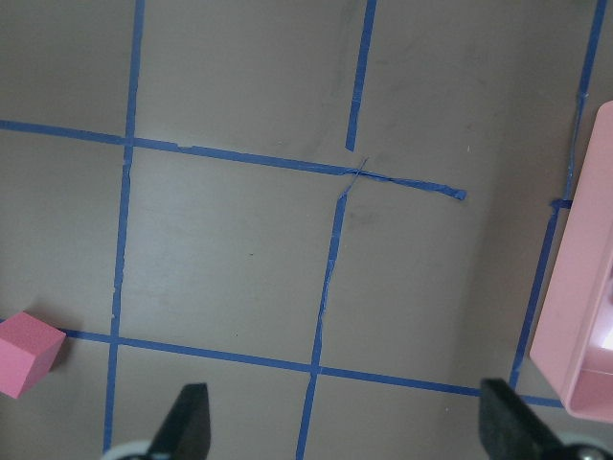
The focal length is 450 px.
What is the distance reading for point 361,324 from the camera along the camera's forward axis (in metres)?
0.524

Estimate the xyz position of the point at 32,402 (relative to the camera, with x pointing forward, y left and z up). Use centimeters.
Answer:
(55.4, 34.5, -21.5)

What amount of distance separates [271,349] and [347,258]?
0.143 metres

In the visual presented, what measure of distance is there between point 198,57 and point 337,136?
0.173 m

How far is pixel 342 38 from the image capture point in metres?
0.473

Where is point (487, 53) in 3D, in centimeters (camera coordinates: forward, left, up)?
(47.1, -19.1, 18.9)

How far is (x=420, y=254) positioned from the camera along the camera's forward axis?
20.02 inches

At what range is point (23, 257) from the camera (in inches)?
20.62

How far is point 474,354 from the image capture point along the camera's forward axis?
0.527m

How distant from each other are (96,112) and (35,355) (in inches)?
10.77

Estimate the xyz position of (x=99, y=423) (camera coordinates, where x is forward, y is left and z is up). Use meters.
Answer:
(0.555, 0.261, -0.240)

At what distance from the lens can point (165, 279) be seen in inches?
20.54

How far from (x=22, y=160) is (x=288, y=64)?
1.054 ft

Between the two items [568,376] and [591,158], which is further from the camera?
[591,158]

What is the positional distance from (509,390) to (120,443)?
0.563 m

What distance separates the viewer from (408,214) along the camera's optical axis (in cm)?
50.1

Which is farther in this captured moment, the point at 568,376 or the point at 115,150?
the point at 115,150

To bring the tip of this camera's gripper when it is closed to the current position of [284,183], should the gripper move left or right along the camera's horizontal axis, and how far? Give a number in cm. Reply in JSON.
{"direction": "left", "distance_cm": 3.8}

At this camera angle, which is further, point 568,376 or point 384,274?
point 384,274

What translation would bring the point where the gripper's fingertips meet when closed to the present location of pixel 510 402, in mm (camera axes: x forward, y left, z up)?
(-34, -46, 9)

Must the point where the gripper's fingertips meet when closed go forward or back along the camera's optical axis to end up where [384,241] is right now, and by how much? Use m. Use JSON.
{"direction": "forward", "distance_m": 0.347}

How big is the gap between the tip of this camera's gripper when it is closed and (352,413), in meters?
0.418

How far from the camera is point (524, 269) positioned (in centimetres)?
50.9

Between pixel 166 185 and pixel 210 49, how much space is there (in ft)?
0.512

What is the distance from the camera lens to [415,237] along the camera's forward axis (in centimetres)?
50.5
